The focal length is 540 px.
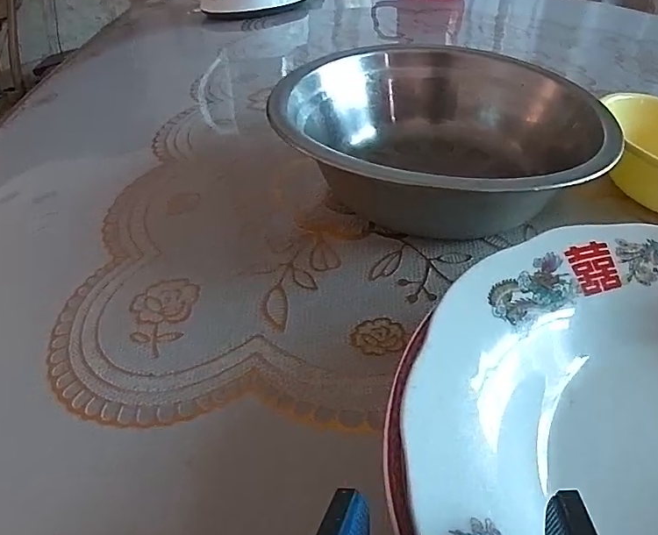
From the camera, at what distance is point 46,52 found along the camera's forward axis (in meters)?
1.849

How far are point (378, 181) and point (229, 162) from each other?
144 millimetres

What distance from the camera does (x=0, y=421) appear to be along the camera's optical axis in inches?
7.52

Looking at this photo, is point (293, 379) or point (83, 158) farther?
point (83, 158)

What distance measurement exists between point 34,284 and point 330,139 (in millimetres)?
169

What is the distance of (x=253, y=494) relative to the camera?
0.163 meters

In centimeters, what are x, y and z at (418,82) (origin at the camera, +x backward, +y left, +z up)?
(-29.5, -4.7, 10.7)

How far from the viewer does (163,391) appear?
196mm

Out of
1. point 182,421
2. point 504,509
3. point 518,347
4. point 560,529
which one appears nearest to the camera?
point 560,529

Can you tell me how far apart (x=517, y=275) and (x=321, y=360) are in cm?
7.9

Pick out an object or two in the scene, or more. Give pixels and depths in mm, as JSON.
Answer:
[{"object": "steel bowl", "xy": [444, 135], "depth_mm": 296}, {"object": "worktop", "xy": [21, 363], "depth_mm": 214}, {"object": "red-rimmed plate", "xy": [396, 451], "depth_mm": 128}, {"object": "patterned plate", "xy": [636, 451], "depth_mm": 149}]

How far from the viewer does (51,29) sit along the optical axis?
70.63 inches

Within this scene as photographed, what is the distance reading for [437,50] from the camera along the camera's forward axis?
0.297 m

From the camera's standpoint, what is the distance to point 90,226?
0.930 feet

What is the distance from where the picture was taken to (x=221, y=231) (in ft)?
0.878

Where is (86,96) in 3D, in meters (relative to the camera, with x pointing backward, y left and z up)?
(-0.440, 0.226, 0.160)

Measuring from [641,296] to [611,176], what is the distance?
0.137 meters

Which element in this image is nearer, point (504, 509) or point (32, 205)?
point (504, 509)
